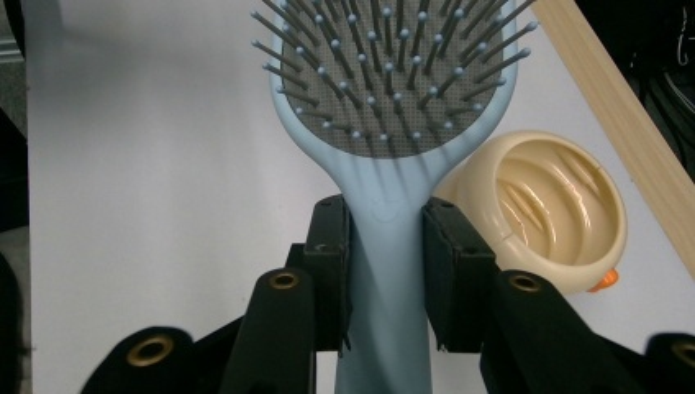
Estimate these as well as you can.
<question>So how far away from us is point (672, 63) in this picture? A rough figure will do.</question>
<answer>Around 127 cm</answer>
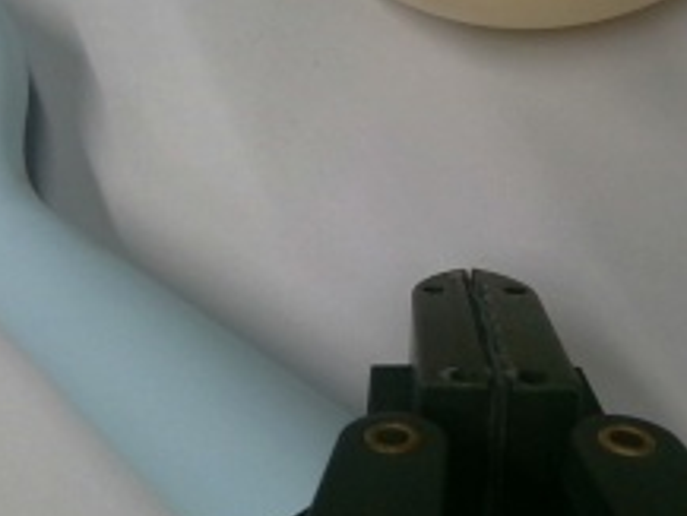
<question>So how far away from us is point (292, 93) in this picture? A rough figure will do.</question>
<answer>Around 14 cm</answer>
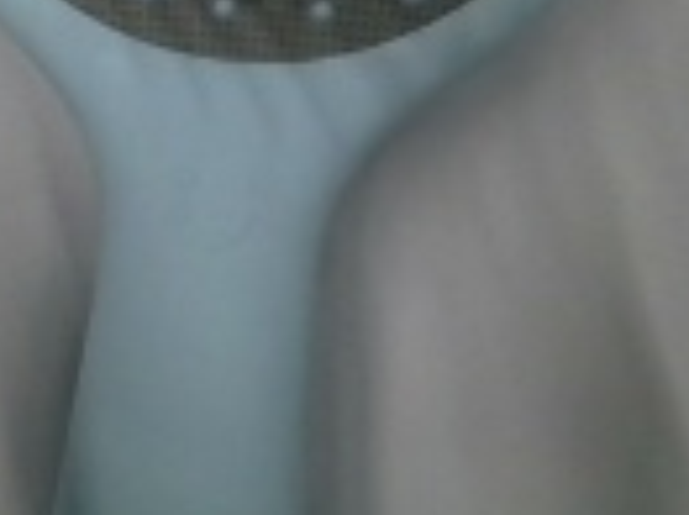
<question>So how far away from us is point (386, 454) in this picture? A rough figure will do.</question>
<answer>Around 12 cm</answer>
